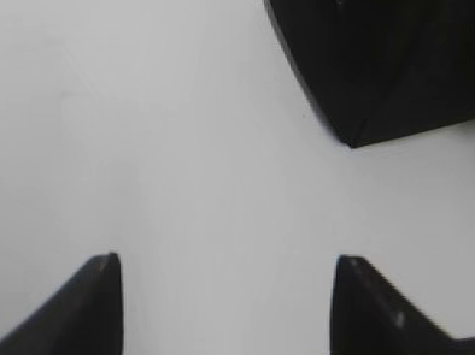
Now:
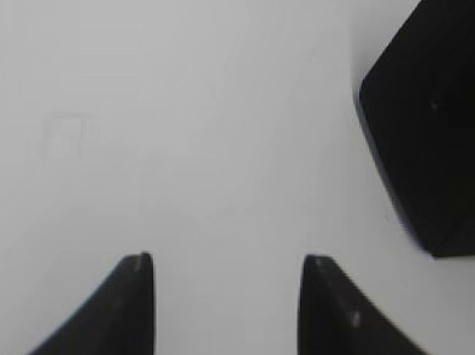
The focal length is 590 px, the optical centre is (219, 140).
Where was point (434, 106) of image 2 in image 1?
[339, 1]
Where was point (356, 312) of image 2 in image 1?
on the gripper
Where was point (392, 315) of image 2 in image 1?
[316, 213]
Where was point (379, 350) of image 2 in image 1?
on the gripper
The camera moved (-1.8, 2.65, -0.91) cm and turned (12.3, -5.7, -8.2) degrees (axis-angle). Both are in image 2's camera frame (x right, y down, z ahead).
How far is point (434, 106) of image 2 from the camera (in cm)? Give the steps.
Same point in image 1: (339, 1)
Lens distortion: small
With the camera's turn undone = (339, 1) rotated by (-12.3, 5.7, 8.2) degrees = (408, 151)
Disparity in y = 151 - 106 = 45 px
Pixels from centre = 151 - 140 = 11 px
Depth = (focal length * move down - pixels from centre * move ahead) / disparity = (590 * 2.65 - 11 * (-0.91)) / 45 = (1563.5 - (-10.01)) / 45 = 1573.51 / 45 = 35.0 cm
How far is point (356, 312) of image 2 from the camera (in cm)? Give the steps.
Same point in image 1: it moves with the camera, so can't triangulate
Estimated depth ≈ 9.3 cm
